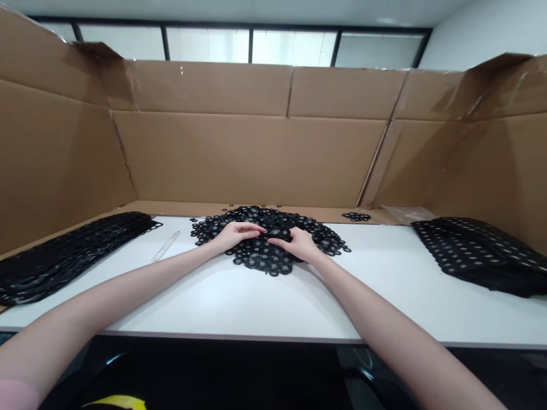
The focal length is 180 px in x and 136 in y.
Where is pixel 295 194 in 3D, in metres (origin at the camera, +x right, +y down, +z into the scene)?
(0.091, -0.058, 0.760)

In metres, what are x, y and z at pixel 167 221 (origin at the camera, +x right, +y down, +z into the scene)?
(-0.346, 0.072, 0.544)

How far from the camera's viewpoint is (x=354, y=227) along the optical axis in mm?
612

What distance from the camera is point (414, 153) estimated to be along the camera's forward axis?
2.340 ft

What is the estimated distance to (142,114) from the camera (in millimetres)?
550

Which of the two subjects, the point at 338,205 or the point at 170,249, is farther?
the point at 338,205

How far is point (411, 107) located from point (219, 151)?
66.5 cm

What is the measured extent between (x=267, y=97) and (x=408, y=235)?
0.719 meters

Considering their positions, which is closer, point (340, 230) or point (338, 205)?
point (340, 230)

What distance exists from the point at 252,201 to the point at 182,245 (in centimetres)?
39.3

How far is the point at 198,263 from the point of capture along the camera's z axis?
1.108 feet

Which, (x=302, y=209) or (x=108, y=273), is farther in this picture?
(x=302, y=209)

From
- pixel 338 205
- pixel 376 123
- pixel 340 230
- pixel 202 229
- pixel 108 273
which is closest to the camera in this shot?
pixel 108 273

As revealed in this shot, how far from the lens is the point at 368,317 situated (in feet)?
0.817

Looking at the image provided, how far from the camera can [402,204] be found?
2.716ft

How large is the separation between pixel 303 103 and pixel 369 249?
0.623 metres

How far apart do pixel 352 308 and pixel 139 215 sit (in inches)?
22.68

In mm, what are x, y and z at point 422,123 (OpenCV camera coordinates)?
(493, -360, 654)

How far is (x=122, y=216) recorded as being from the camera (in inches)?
18.47

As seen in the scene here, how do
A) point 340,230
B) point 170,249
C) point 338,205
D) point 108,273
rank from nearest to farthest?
point 108,273
point 170,249
point 340,230
point 338,205

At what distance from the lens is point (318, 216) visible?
0.688 m

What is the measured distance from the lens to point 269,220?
1.629 ft

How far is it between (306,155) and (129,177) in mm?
711
